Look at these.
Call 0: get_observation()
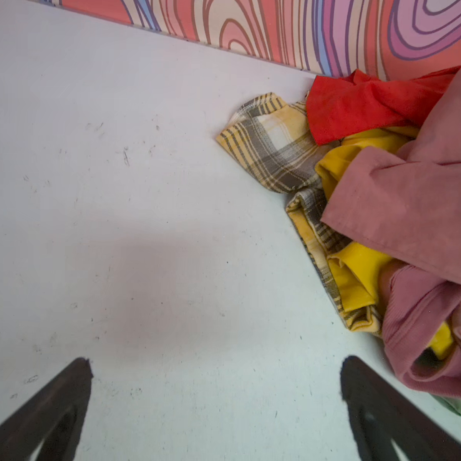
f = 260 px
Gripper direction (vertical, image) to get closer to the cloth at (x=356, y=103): up.
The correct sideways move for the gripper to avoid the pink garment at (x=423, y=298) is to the left.
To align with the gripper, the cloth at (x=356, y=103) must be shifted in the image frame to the left.
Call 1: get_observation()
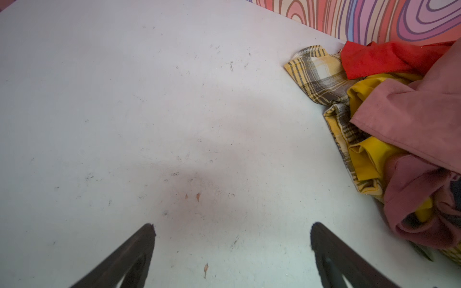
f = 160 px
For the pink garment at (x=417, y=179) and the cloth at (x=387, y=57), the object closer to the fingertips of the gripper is the pink garment.
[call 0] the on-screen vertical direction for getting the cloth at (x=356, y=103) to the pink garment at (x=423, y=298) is down
